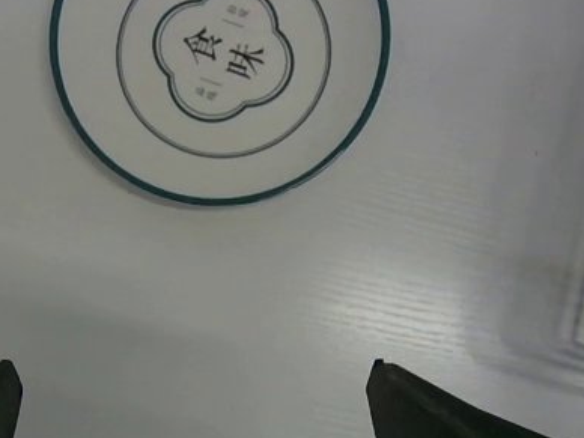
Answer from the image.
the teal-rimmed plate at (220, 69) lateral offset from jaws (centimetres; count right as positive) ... +1.0
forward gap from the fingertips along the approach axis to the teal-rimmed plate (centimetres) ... 22.4
